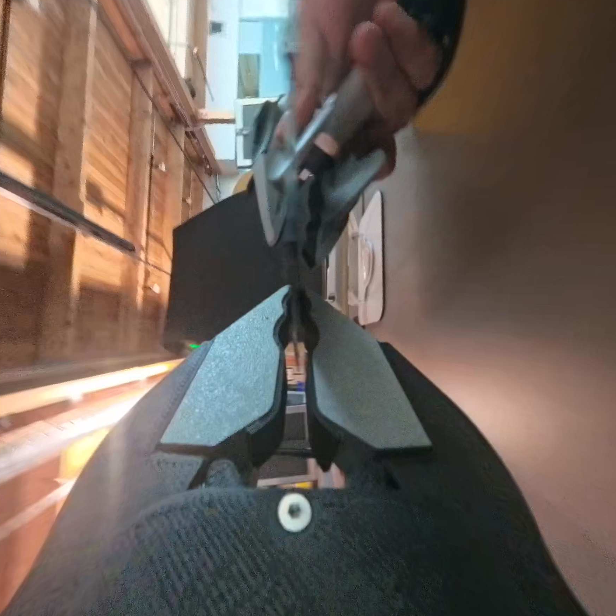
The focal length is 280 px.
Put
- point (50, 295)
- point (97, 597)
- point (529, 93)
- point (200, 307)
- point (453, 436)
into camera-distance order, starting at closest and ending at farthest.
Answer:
point (97, 597), point (453, 436), point (529, 93), point (200, 307), point (50, 295)

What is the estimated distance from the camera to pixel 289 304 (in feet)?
0.392

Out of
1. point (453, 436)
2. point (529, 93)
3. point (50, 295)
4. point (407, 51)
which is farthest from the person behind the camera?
point (50, 295)

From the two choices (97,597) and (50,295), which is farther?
(50,295)

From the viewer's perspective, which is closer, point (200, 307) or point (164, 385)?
point (164, 385)

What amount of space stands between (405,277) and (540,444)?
0.240 m

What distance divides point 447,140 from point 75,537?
1.157 feet

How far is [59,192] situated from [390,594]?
13.400ft

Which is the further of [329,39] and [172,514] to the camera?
[329,39]

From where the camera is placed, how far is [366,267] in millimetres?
529

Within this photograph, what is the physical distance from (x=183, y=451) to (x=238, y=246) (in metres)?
0.505

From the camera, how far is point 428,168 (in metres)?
0.319

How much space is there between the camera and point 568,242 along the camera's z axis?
0.157 metres

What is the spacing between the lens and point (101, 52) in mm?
3644

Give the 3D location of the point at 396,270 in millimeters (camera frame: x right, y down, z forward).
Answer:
(125, -53, 413)

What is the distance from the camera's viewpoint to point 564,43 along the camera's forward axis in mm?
162

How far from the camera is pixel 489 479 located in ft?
0.194

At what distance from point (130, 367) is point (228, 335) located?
3917mm

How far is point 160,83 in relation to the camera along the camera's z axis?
188.30 inches

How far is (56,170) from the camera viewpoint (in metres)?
2.923

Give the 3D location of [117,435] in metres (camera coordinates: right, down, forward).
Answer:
(-0.045, 0.030, 0.064)

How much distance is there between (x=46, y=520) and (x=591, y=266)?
13.403 ft

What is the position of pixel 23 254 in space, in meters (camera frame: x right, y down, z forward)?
(-2.710, -0.506, 2.587)
